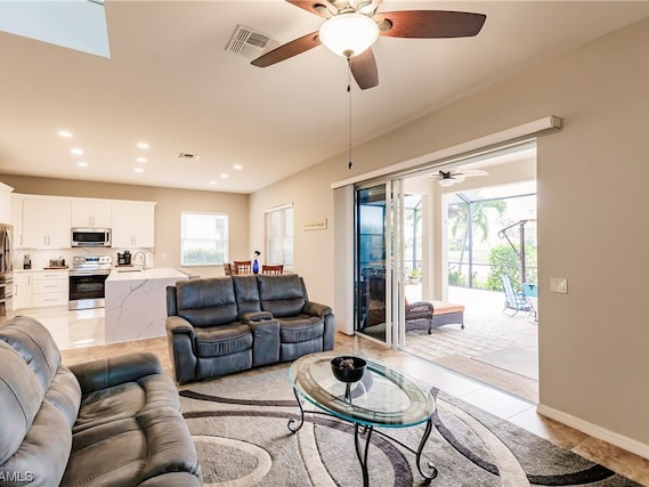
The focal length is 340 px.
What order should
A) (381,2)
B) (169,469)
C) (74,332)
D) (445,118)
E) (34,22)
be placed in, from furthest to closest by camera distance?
(74,332) > (445,118) > (34,22) > (381,2) > (169,469)

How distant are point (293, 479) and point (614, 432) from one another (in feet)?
7.19

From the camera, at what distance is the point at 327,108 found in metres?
3.65

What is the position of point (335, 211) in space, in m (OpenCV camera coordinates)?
(0.18, -0.50, 5.30)

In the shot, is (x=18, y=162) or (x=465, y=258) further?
(x=465, y=258)

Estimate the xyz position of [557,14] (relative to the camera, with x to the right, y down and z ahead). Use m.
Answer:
(1.49, -1.47, 2.17)

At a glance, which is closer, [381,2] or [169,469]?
[169,469]

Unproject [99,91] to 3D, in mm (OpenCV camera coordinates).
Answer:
(-2152, -1454, 3213)

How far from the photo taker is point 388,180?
447 centimetres

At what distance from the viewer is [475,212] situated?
29.8ft

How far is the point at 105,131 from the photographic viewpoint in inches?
170

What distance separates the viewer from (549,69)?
8.76 feet

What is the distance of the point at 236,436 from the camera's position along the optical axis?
2339 millimetres

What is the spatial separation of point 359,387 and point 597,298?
1814 mm

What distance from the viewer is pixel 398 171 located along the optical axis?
13.7ft

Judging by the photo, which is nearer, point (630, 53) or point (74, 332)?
point (630, 53)

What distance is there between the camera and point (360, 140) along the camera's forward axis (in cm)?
471

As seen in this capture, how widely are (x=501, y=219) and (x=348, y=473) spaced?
26.1 feet

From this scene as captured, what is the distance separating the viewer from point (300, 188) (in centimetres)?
650

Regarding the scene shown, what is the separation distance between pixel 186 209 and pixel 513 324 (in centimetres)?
765

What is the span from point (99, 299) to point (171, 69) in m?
6.05

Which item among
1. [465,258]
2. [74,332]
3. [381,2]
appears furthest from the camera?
[465,258]

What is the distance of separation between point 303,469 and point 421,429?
937 mm
